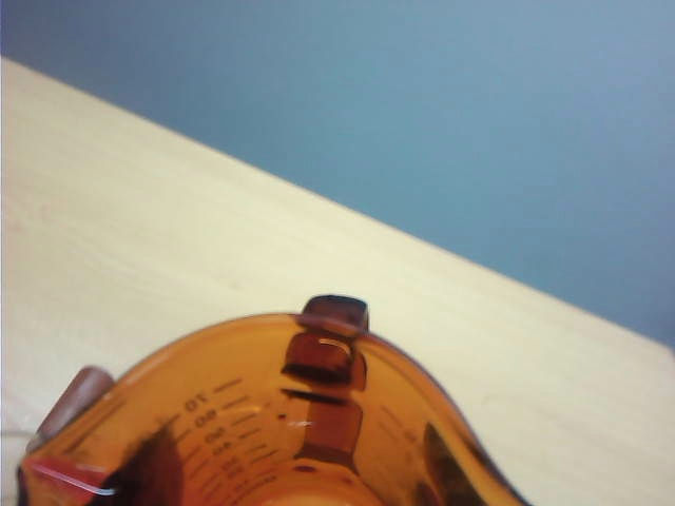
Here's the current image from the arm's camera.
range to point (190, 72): 0.507 metres.
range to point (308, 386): 0.084 metres.
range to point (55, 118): 0.496 metres.
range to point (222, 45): 0.483 metres.
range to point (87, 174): 0.440 metres.
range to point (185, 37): 0.489 metres.
